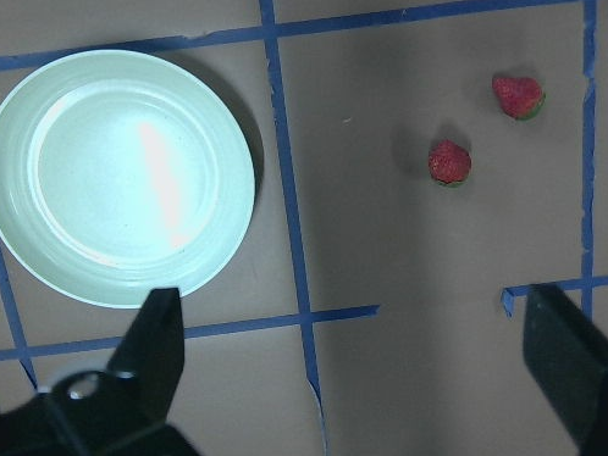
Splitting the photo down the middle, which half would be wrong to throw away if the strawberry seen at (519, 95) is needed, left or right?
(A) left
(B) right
(B) right
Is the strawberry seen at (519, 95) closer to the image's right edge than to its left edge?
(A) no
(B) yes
(B) yes
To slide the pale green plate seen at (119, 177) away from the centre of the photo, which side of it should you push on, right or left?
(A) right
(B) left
(A) right
